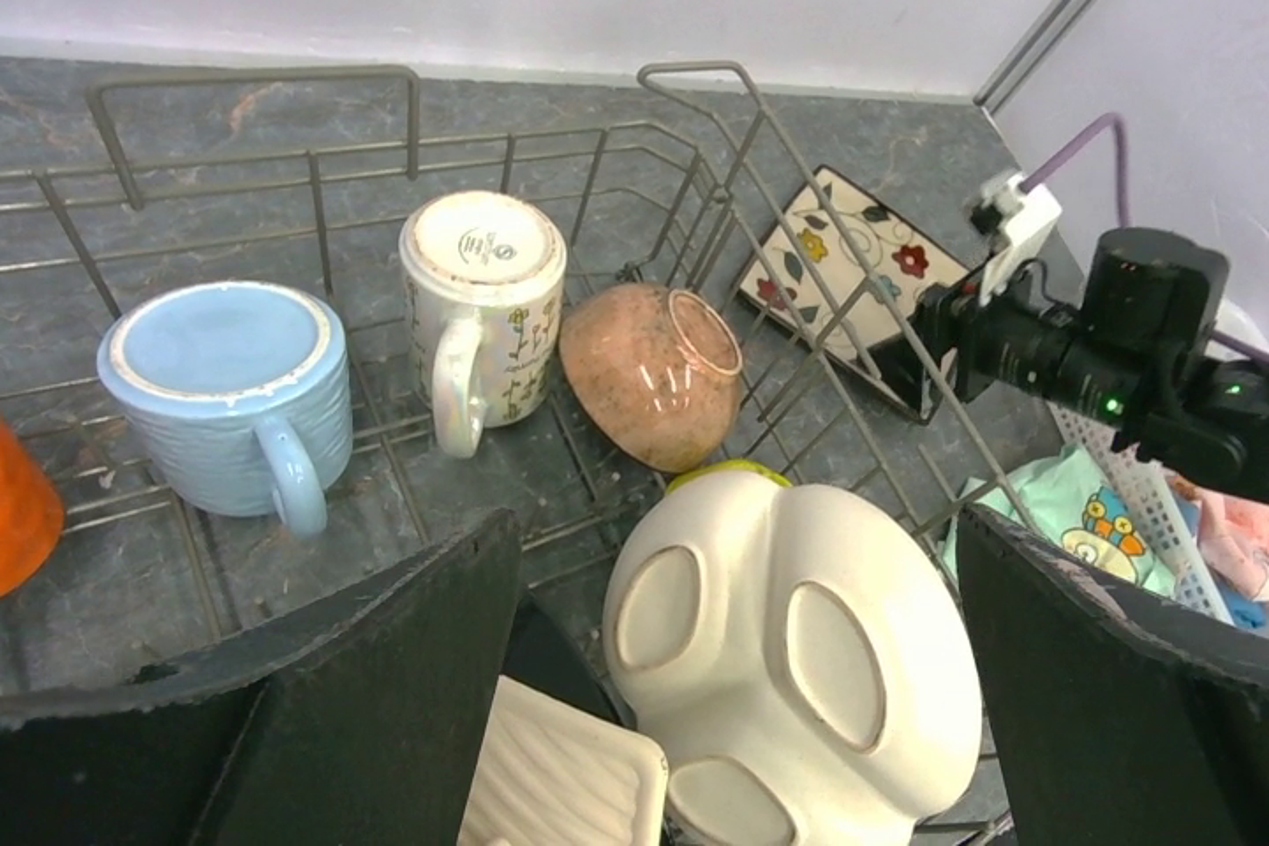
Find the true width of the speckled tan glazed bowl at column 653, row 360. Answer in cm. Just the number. 11.8
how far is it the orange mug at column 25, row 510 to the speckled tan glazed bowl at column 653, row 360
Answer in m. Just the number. 0.298
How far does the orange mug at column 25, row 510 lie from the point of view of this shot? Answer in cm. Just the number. 33.8
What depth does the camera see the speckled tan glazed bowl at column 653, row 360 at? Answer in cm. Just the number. 44.0
